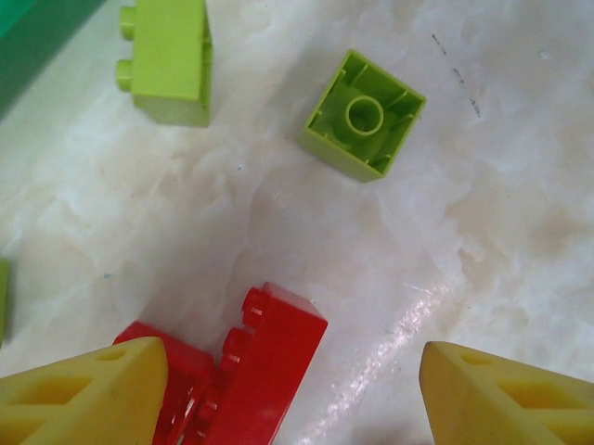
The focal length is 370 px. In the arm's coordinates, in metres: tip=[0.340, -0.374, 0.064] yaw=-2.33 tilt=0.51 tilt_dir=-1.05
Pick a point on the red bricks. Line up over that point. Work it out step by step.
Red bricks: pixel (269, 358)
Going straight down, the gripper lands at: (285, 341)
Error right in the picture: about -0.005 m
Error up in the picture: about -0.005 m
Picture right, in the arm's axes = (cos(yaw), sin(yaw)) = (cos(-2.33), sin(-2.33)) = (-0.688, -0.725)
Picture up, in the arm's axes = (-sin(yaw), cos(yaw)) = (0.725, -0.688)
Move = error right * picture right + error up * picture up = -0.005 * (-0.688, -0.725) + (-0.005) * (0.725, -0.688) = (0.000, 0.007) m
Target = tip + move = (0.340, -0.374) + (0.000, 0.007) = (0.340, -0.367) m
Distance to move = sqrt(0.000^2 + 0.007^2) = 0.007 m
Lined up before moving (within 0.02 m)? 0.007 < 0.02, so yes
